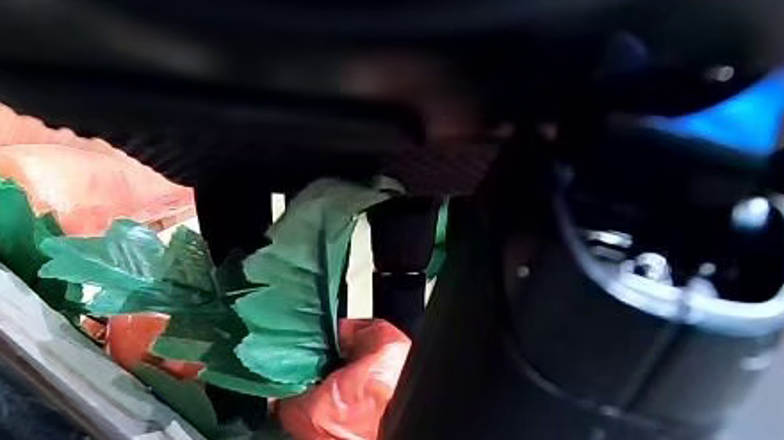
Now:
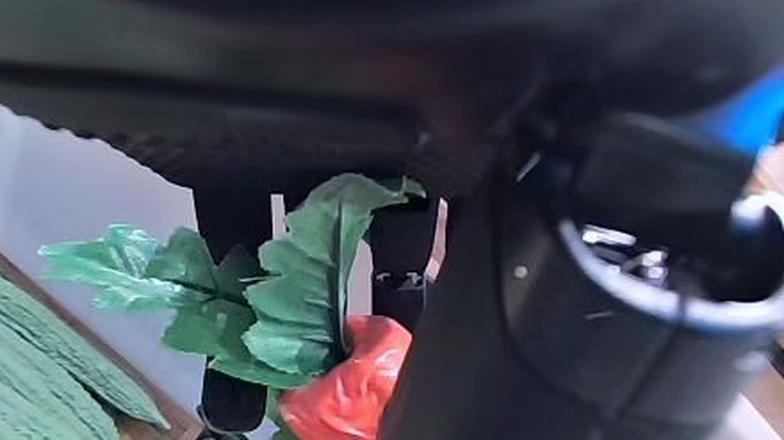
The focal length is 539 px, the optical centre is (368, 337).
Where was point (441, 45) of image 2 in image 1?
on the gripper
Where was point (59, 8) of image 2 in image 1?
on the gripper
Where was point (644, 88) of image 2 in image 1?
on the gripper
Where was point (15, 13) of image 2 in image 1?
on the gripper
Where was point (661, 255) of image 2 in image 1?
on the gripper
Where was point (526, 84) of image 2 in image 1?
on the gripper
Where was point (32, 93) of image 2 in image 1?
on the gripper
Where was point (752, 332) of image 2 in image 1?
on the gripper
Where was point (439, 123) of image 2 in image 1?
on the gripper
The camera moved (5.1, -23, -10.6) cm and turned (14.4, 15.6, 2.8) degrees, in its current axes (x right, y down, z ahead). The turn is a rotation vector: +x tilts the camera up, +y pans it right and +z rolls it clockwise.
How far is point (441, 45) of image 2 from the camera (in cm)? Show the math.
In image 1: it moves with the camera, so can't triangulate
Estimated depth ≈ 4.8 cm
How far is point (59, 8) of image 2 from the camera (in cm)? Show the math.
In image 1: it moves with the camera, so can't triangulate
Estimated depth ≈ 4.6 cm
